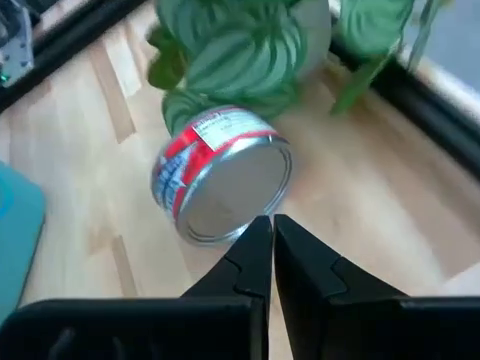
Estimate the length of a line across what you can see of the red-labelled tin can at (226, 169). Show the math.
Real size ≈ 7.1 cm
Edge pixels: (168, 211), (277, 133)
Size in the image = √((277 − 168)² + (211 − 133)²) = 134 px
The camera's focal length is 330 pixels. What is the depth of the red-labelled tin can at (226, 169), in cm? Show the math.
Distance from the camera = focal length × real size / size in the image = 330 × 7.1 / 134 = 17.5 cm
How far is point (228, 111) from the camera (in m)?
0.178
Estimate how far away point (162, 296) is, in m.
0.233
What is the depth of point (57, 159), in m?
0.353
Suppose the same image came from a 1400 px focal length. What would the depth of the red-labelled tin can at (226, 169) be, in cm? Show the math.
Distance from the camera = focal length × real size / size in the image = 1400 × 7.1 / 134 = 74.2 cm
